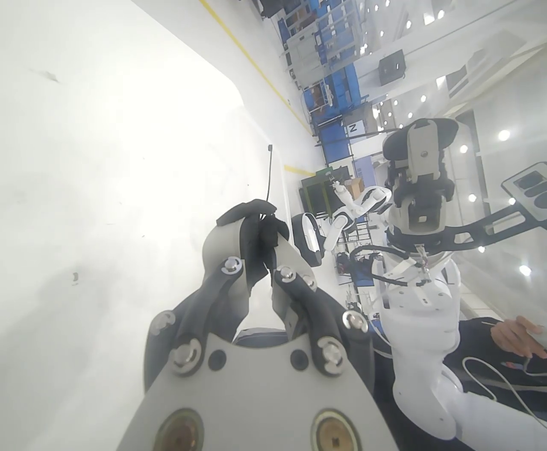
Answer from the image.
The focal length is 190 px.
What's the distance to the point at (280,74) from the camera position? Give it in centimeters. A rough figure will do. ~381 cm
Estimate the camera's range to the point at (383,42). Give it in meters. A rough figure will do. ~5.38 m
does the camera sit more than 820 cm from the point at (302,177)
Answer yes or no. no
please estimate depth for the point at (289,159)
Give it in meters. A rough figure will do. ~3.44 m
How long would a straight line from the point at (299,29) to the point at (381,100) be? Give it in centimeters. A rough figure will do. ~316 cm
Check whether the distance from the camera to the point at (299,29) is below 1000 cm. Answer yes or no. yes
